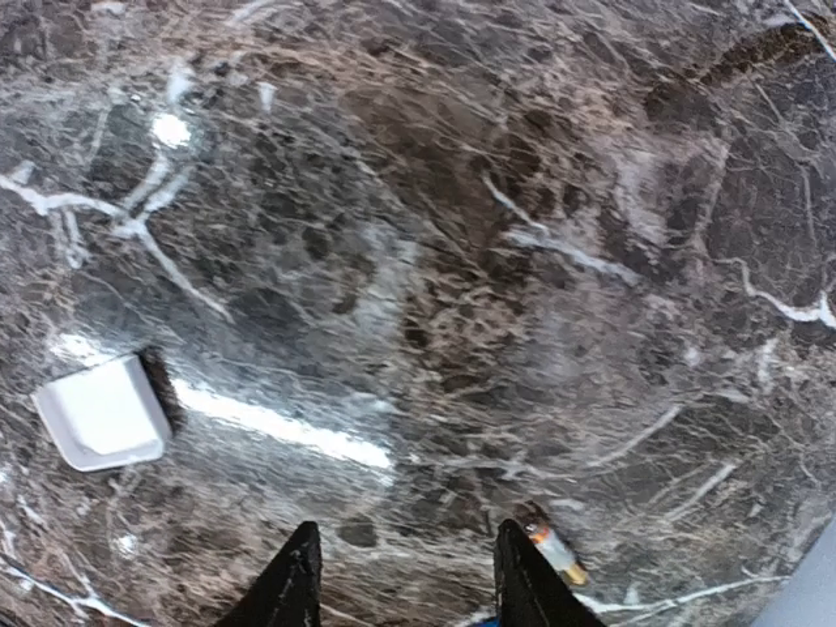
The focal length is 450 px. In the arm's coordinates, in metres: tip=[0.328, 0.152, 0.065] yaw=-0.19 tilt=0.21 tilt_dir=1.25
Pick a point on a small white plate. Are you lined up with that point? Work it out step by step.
Small white plate: at (102, 417)
Going straight down, the gripper lands at: (403, 433)
Error right in the picture ≈ -0.111 m
Error up in the picture ≈ 0.005 m
Picture right, in the arm's axes = (cos(yaw), sin(yaw)) = (cos(-0.19), sin(-0.19)) = (0.982, -0.189)
Picture up, in the arm's axes = (-sin(yaw), cos(yaw)) = (0.189, 0.982)
Move = error right × picture right + error up × picture up = -0.111 × (0.982, -0.189) + 0.005 × (0.189, 0.982) = (-0.108, 0.026) m
Target = tip + move = (0.328, 0.152) + (-0.108, 0.026) = (0.220, 0.178) m
Length of the move = √((-0.108)² + 0.026²) = 0.111 m
Lined up (within 0.02 m)? 0.111 ≥ 0.02, so no
